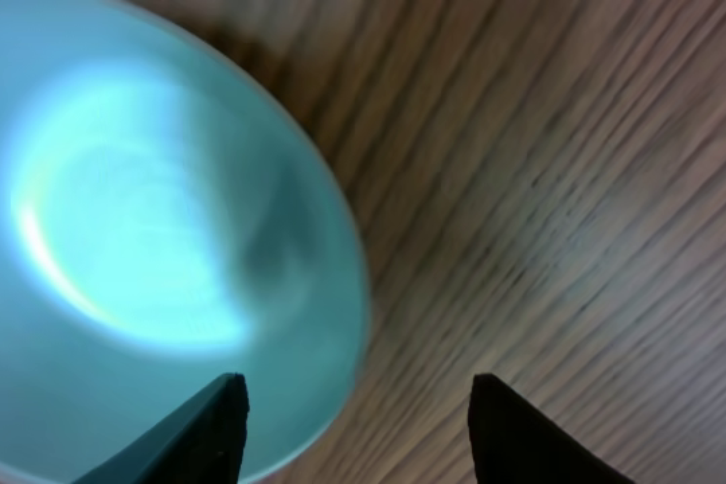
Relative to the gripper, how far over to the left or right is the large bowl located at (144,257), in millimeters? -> 64 mm to the left
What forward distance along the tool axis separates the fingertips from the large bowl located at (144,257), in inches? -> 1.9 in
